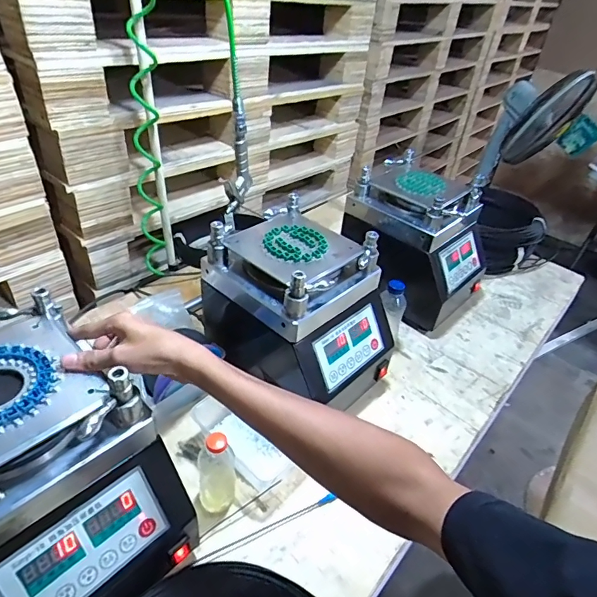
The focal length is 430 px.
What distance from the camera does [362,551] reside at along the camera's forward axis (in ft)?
1.979

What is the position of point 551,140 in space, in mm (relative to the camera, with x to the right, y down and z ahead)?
(1183, -737, 2022)

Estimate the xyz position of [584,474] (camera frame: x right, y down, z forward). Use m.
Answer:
(0.616, 0.379, 0.932)

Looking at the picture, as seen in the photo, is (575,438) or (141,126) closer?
(141,126)

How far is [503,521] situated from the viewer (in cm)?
30.4

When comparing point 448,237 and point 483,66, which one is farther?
point 483,66

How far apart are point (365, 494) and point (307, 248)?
0.401 meters

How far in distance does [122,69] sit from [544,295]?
118.3cm

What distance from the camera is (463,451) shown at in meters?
0.758

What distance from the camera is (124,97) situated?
0.958 m

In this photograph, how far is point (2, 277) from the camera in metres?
0.889

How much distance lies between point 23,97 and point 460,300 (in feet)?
3.474

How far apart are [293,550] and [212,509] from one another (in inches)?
5.06

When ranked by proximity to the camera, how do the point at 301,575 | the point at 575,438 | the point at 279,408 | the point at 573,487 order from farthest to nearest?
the point at 575,438
the point at 573,487
the point at 301,575
the point at 279,408

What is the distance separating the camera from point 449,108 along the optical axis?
226.5 cm

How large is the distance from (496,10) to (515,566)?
254.4cm

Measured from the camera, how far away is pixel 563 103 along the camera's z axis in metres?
1.796

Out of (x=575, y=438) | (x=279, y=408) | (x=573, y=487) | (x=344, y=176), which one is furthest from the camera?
(x=344, y=176)

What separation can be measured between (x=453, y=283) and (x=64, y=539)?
814 millimetres

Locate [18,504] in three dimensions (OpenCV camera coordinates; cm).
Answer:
(-25.0, 18.5, 38.7)

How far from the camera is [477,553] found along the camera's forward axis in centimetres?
29.7

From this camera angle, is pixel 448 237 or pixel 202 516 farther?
pixel 448 237

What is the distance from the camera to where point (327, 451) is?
403 mm
